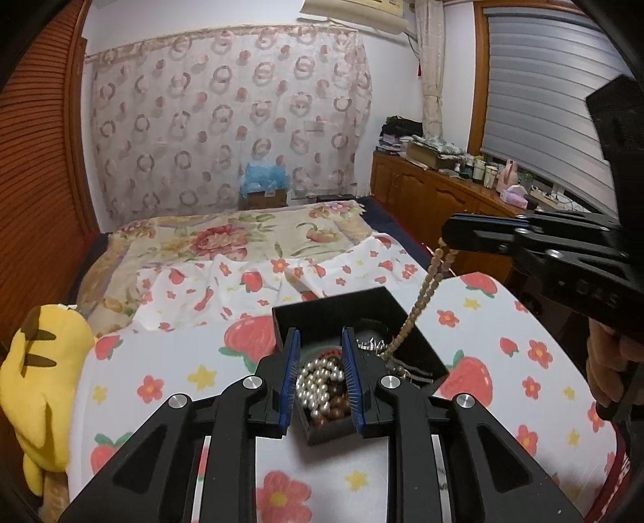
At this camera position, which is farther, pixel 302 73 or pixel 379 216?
pixel 302 73

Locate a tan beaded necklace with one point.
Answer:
(423, 296)

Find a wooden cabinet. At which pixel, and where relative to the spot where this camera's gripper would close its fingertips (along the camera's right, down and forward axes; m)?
(435, 197), offset (0.772, -0.553, 1.375)

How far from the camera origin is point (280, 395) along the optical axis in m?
0.08

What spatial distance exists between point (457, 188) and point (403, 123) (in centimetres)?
86.6

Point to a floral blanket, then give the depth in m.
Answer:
(242,237), 1.050 m

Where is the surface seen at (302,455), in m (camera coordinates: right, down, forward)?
(-0.017, 0.157, 0.172)

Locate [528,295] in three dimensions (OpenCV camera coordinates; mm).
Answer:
(1344, 141, 1194)

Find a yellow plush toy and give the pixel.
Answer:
(40, 382)

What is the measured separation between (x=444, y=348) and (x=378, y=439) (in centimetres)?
14.6

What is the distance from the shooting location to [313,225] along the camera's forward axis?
1.18 meters

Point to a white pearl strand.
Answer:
(318, 382)

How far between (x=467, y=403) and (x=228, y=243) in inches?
41.82

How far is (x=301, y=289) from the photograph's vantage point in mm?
728

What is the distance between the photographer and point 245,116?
154.4 centimetres

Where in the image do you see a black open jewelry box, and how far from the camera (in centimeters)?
(417,350), 22.3 centimeters

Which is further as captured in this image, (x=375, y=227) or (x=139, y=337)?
(x=375, y=227)

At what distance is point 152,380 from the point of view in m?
0.21

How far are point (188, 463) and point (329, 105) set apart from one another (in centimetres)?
215.4

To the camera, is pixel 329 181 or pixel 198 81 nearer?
pixel 198 81

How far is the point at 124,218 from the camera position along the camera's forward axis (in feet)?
5.13

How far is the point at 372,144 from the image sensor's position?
6.607 feet

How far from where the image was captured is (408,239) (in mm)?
1094
